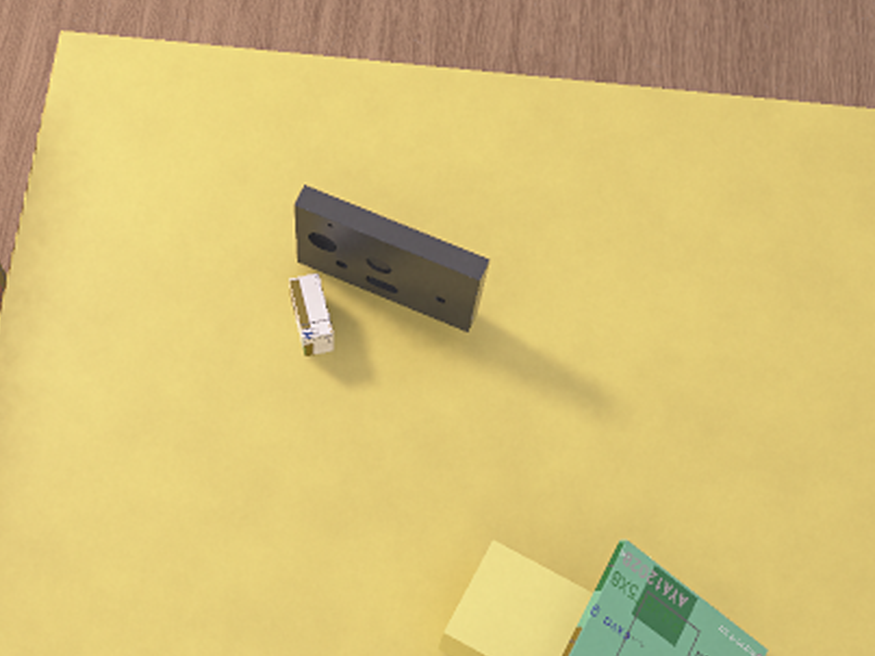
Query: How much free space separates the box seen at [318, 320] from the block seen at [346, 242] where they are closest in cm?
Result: 1.8 centimeters
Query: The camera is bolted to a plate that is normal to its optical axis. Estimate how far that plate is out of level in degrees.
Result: 24 deg
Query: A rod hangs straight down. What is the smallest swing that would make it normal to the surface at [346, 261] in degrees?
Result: 90 deg
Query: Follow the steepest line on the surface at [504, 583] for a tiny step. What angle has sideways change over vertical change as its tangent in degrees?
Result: 90 deg
